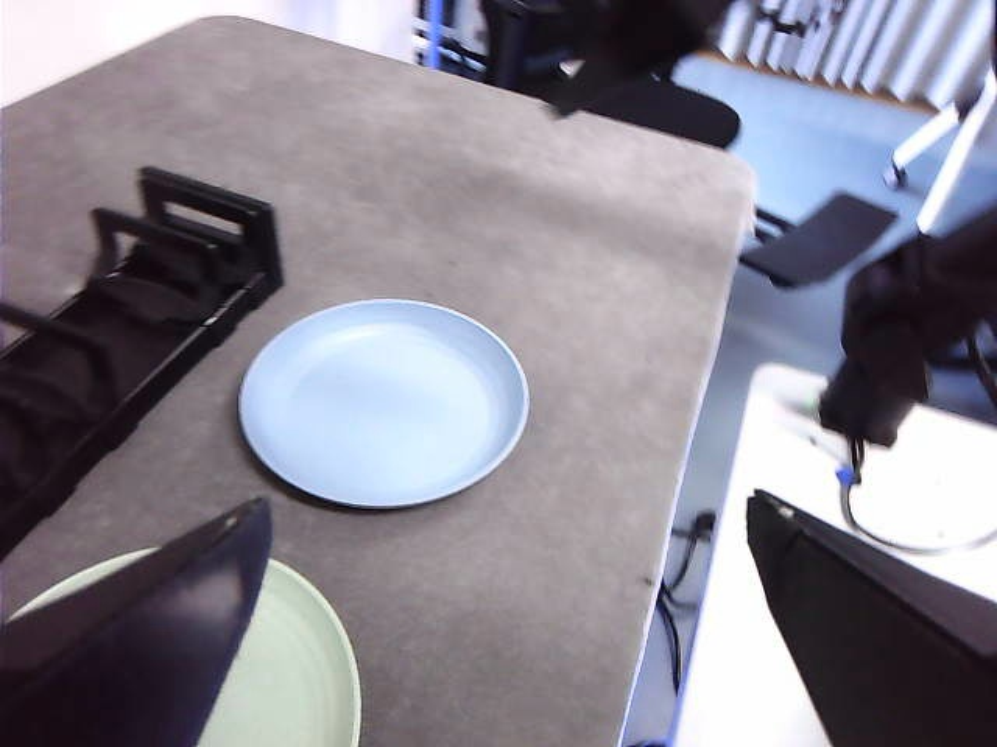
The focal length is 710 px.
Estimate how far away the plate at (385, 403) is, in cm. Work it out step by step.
Real size ≈ 20.1 cm
Opposite edges: (240, 403), (527, 403)
Size in the image = 527 - 240 = 287 px
Distance from the camera = focal length * real size / size in the image = 710 * 20.1 / 287 = 49.7 cm
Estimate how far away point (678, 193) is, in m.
0.791
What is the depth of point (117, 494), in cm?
45.2
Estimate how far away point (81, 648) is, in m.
0.081
